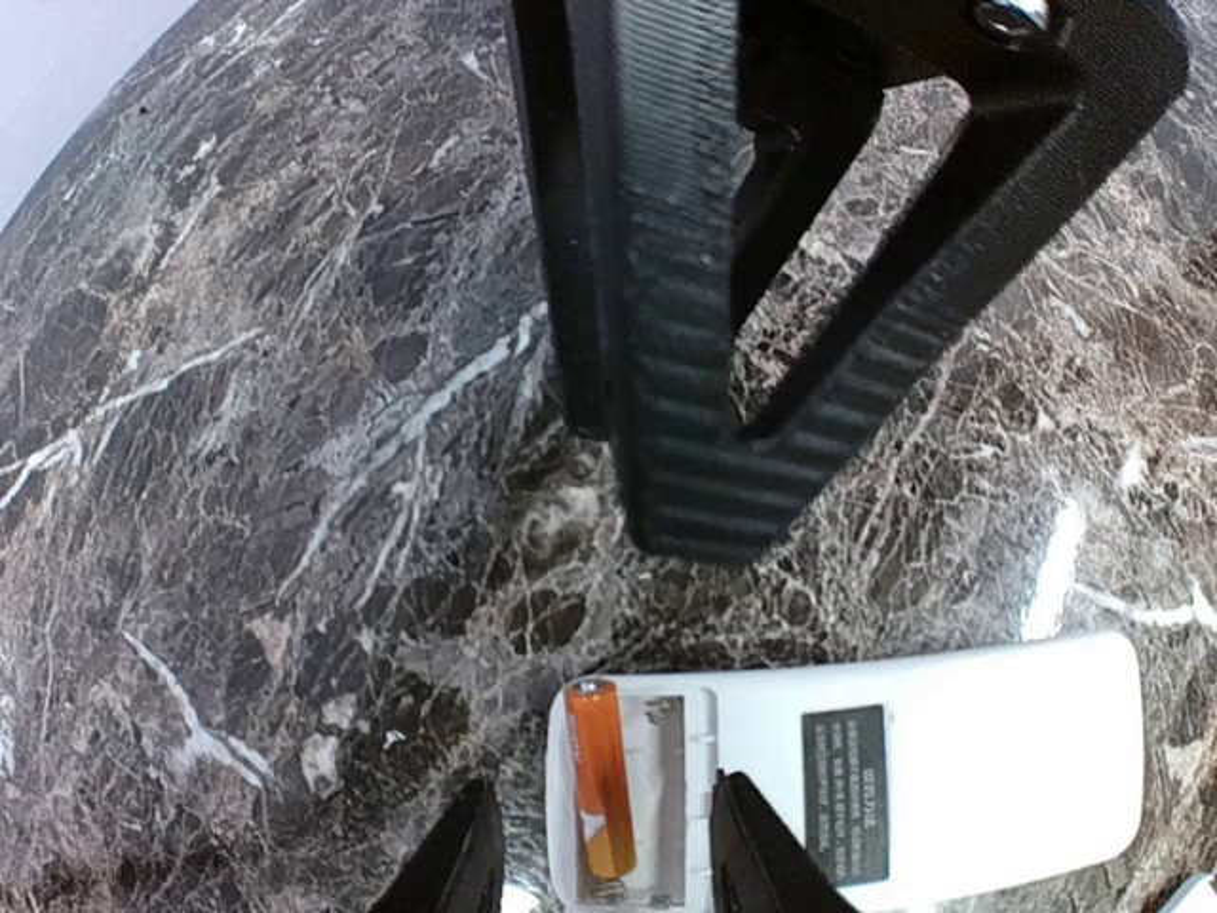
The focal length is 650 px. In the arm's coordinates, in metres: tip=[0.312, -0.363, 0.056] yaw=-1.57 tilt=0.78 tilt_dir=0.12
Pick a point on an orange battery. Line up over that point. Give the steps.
Orange battery: pixel (594, 712)
Spot straight below the gripper: (623, 783)
Error right in the image ~ -0.004 m
Error up in the image ~ 0.014 m
Image right, in the arm's axes = (cos(yaw), sin(yaw)) = (cos(-1.57), sin(-1.57)) = (0.001, -1.000)
Image up, in the arm's axes = (-sin(yaw), cos(yaw)) = (1.000, 0.001)
Move = error right * image right + error up * image up = -0.004 * (0.001, -1.000) + 0.014 * (1.000, 0.001) = (0.014, 0.004) m
New position = tip + move = (0.312, -0.363) + (0.014, 0.004) = (0.326, -0.359) m
Length of the move = sqrt(0.014**2 + 0.004**2) = 0.015 m
Lined up already (within 0.02 m)? 0.015 < 0.02, so yes
